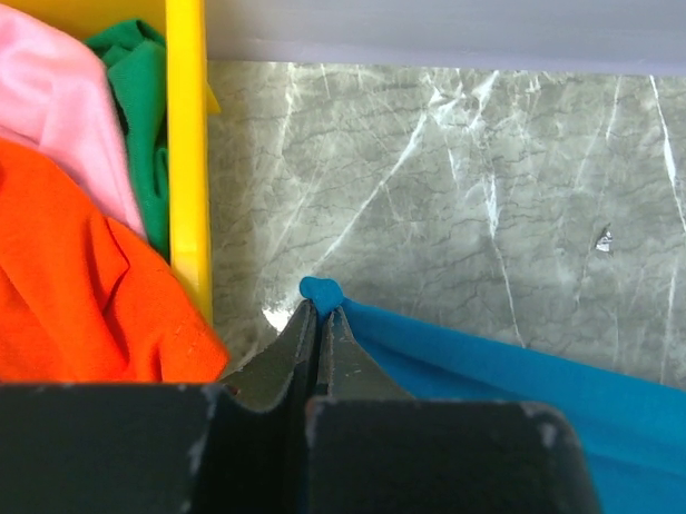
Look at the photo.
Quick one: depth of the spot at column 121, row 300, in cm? 15.3
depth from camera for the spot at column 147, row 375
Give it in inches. 5.4
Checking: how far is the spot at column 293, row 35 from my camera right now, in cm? 21.5
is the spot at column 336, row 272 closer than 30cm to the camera Yes
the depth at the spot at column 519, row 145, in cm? 22.5
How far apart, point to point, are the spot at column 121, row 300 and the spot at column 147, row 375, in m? 0.031
